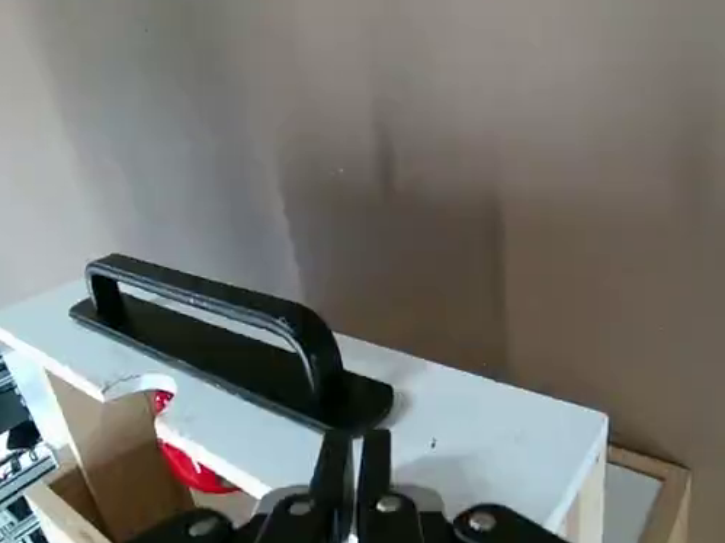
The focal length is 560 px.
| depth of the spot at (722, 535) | 29.2 cm |
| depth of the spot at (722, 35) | 20.2 cm |
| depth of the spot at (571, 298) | 29.2 cm |
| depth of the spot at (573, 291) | 29.0 cm |
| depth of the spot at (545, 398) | 18.3 cm |
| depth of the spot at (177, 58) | 42.4 cm |
